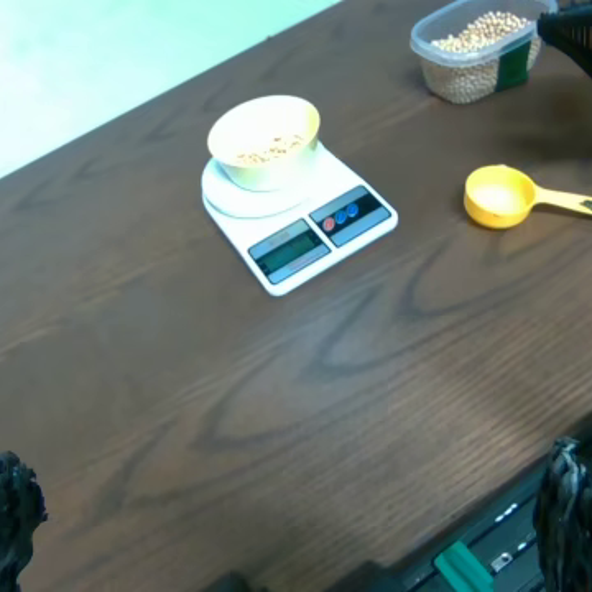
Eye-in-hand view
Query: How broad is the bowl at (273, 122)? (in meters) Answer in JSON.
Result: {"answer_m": 0.119}
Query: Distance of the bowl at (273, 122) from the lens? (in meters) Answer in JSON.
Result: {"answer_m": 0.594}
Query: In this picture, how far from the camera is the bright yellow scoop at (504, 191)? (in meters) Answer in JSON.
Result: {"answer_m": 0.517}
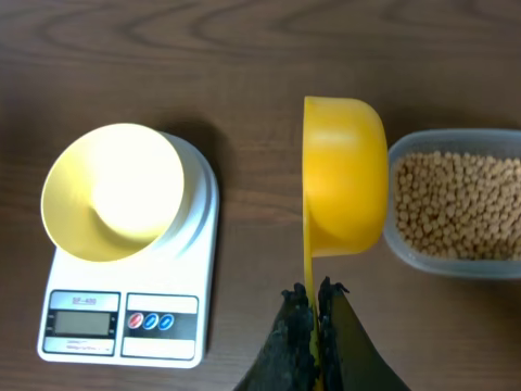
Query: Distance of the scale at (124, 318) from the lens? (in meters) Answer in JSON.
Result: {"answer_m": 0.317}
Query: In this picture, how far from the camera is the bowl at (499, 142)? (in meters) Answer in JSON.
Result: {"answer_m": 0.300}
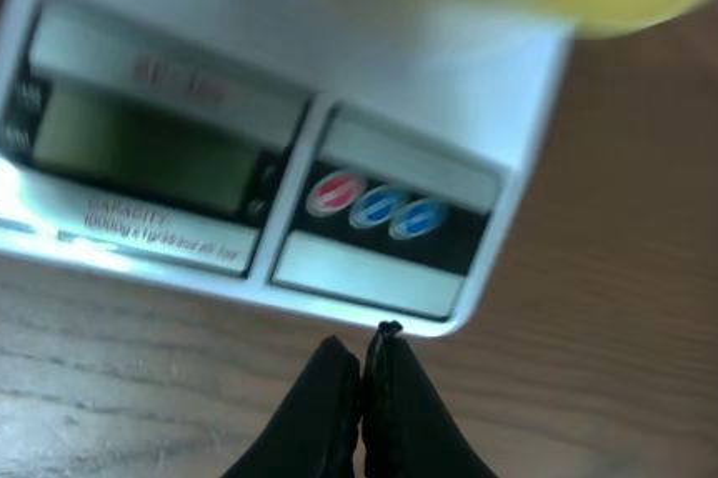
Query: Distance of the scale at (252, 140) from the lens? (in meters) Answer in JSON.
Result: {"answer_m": 0.144}
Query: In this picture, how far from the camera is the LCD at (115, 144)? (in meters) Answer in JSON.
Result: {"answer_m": 0.132}
